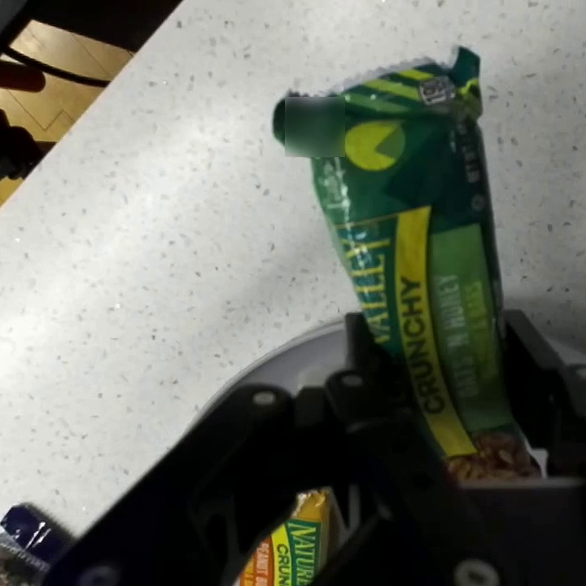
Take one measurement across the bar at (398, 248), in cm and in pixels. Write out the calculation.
Real span ≈ 8.4 cm
Edges: (373, 78), (425, 423)
Span in pixels = √((425 − 373)² + (423 − 78)²) = 349 px
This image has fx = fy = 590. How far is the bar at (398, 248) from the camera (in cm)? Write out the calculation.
Depth = focal length × real span ÷ span in pixels = 590 × 8.4 ÷ 349 = 14.2 cm
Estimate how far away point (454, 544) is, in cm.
7.3
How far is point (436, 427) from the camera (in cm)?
15.0
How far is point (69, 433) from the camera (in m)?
0.30
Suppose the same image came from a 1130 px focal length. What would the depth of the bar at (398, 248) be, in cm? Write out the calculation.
Depth = focal length × real span ÷ span in pixels = 1130 × 8.4 ÷ 349 = 27.2 cm
